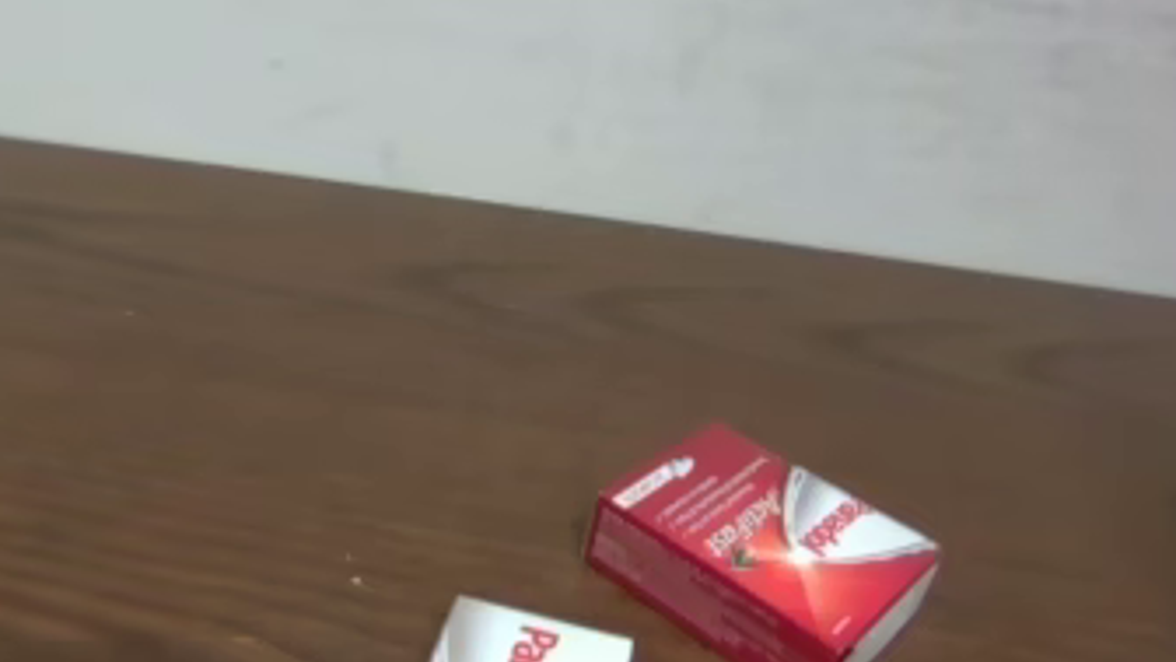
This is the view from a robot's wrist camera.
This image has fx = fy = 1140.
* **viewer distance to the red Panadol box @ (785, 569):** 33.6cm
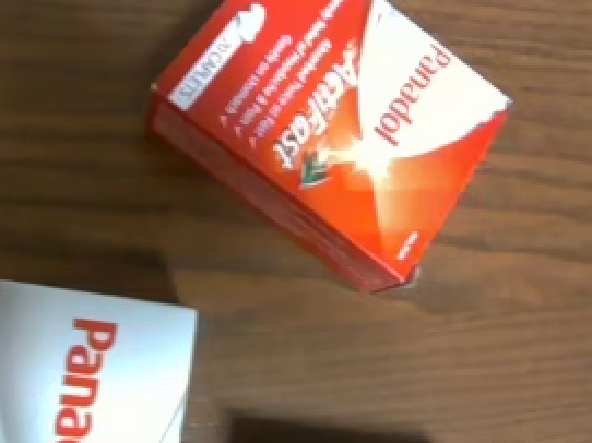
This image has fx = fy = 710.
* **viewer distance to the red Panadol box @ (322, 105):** 19.8cm
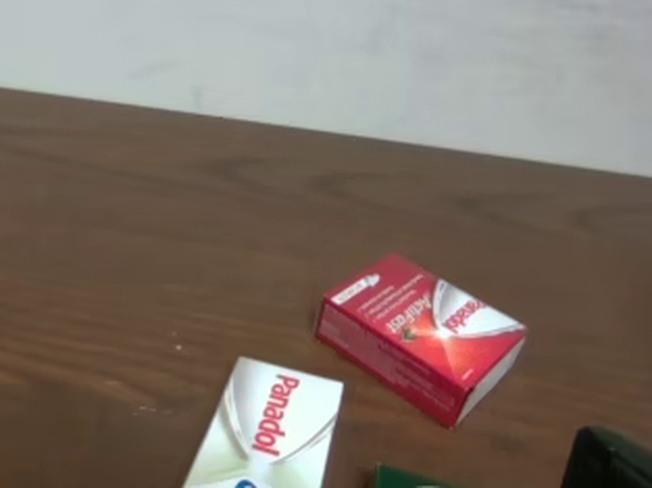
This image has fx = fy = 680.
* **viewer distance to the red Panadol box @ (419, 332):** 34.0cm
